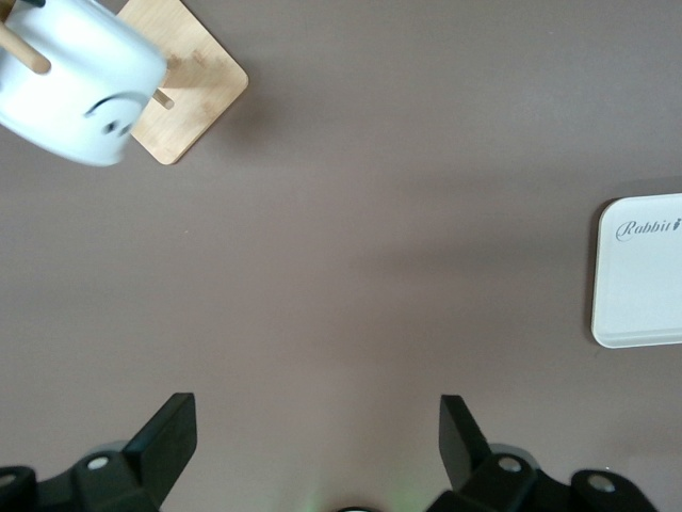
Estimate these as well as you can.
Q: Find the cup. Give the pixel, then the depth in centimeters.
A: (75,86), 25.2 cm
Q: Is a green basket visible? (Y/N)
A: N
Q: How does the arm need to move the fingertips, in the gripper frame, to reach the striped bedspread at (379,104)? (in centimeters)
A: no striped bedspread in this image
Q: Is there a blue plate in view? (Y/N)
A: N
